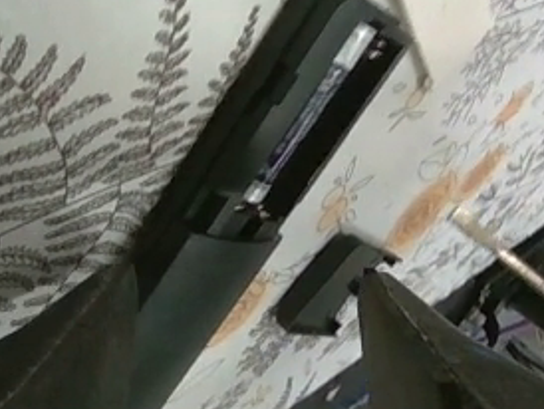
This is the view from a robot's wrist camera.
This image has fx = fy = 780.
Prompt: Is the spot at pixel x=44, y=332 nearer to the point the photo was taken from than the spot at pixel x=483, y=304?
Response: Yes.

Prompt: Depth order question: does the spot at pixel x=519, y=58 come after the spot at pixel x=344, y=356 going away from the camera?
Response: No.

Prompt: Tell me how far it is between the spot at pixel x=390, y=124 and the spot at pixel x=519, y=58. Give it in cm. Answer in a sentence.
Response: The segment joining the spot at pixel x=390, y=124 and the spot at pixel x=519, y=58 has a length of 7.3 cm.

